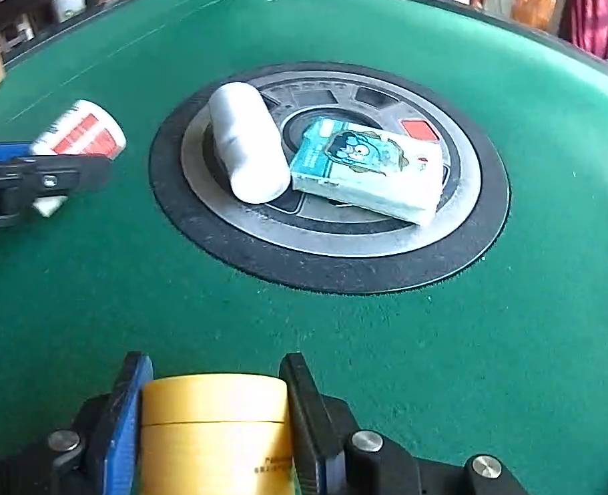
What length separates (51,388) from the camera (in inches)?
5.65

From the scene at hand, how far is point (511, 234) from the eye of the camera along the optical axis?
217 mm

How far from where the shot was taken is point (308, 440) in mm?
82

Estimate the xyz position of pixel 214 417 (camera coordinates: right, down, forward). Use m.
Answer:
(-0.019, 0.039, 0.088)

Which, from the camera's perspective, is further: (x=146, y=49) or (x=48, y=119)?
(x=146, y=49)

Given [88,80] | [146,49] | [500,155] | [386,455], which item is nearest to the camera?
[386,455]

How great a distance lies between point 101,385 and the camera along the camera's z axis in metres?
0.148

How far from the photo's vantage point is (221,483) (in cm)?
8.1

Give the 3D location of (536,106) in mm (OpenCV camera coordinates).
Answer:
(224, -127, 324)

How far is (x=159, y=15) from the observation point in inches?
17.61

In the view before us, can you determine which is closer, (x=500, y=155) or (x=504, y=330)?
(x=504, y=330)

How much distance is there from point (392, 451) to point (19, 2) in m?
1.970

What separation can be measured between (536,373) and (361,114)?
7.93 inches

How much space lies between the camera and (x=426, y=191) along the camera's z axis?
0.661 feet

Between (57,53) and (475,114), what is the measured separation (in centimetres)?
44.7

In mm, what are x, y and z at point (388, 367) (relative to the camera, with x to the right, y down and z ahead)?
(36, 49, 163)

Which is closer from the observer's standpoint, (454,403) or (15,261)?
(454,403)

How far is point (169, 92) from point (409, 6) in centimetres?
38.0

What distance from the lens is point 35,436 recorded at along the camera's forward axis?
12.8 cm

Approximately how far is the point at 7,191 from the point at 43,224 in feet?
0.324

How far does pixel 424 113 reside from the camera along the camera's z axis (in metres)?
0.290

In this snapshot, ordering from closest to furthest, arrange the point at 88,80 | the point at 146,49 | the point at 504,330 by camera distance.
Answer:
the point at 504,330 → the point at 88,80 → the point at 146,49

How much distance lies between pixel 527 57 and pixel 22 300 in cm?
54.8
